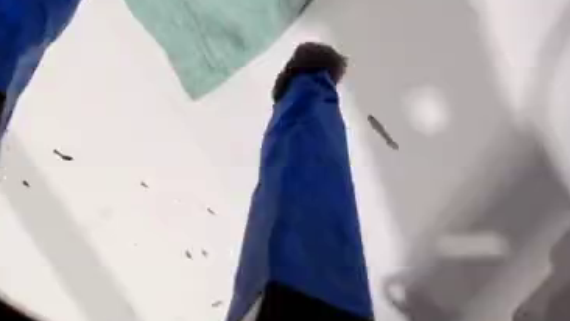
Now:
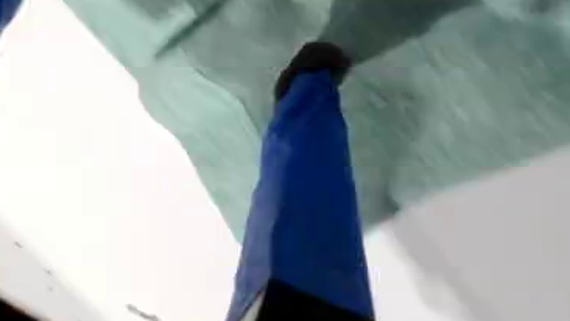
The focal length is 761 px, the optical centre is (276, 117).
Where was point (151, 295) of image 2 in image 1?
[82, 120]
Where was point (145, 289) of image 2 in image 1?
[78, 115]
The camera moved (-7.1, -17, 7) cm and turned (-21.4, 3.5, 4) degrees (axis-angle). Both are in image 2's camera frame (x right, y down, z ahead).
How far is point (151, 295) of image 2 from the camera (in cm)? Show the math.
Same point in image 1: (82, 120)
Lens distortion: small
With the camera's turn undone = (82, 120) rotated by (21.4, -3.5, -4) degrees = (6, -163)
Parallax in y = -163 - 295 = -458 px
Pixels from centre = -163 - 117 = -280 px
Depth = (focal length * move down - pixels from centre * move ahead) / parallax = (761 * (-17) - (-280) * 7) / (-458) = (-12937 - (-1960)) / (-458) = -10977 / (-458) = 24.0 cm
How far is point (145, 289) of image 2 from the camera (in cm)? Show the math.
Same point in image 1: (78, 115)
Lens distortion: small
With the camera's turn undone = (78, 115) rotated by (21.4, -3.5, -4) degrees = (0, -169)
Parallax in y = -169 - 289 = -458 px
Pixels from centre = -169 - 117 = -286 px
Depth = (focal length * move down - pixels from centre * move ahead) / parallax = (761 * (-17) - (-286) * 7) / (-458) = (-12937 - (-2002)) / (-458) = -10935 / (-458) = 23.9 cm
